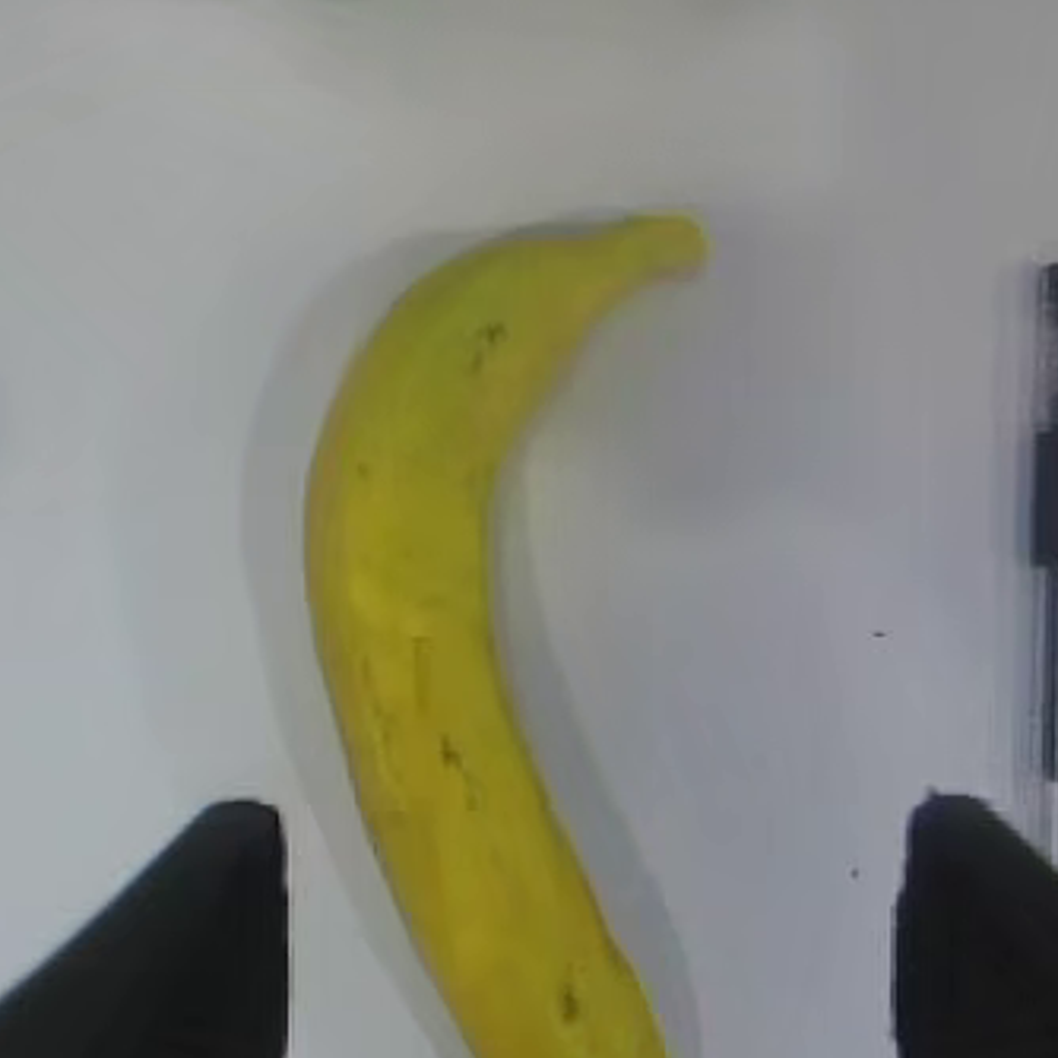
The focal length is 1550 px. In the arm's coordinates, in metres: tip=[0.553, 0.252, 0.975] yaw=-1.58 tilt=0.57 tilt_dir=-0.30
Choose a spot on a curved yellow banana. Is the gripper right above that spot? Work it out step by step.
Curved yellow banana: at (473, 711)
Going straight down, the gripper lands at: (416, 831)
Error right in the image ≈ 0.010 m
Error up in the image ≈ 0.021 m
Image right, in the arm's axes = (cos(yaw), sin(yaw)) = (cos(-1.58), sin(-1.58)) = (-0.009, -1.000)
Image up, in the arm's axes = (-sin(yaw), cos(yaw)) = (1.000, -0.009)
Move = error right × image right + error up × image up = 0.010 × (-0.009, -1.000) + 0.021 × (1.000, -0.009) = (0.021, -0.010) m
Goal = tip + move = (0.553, 0.252) + (0.021, -0.010) = (0.574, 0.242) m
Length of the move = √(0.021² + (-0.010)²) = 0.023 m
Lined up (within 0.02 m)? 0.023 ≥ 0.02, so no
